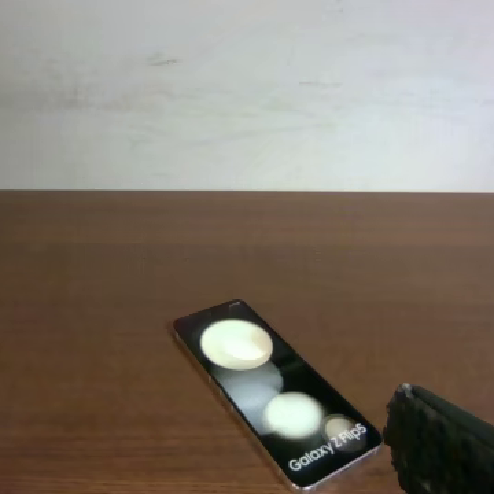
- Up or down, and how much, to bring the fingers in line with the phone at (316, 437) in the wrist camera picture?
- Down: 0.160 meters
- Would a move to the left bring the gripper in line with the phone at (316, 437)? Yes or no?
- No
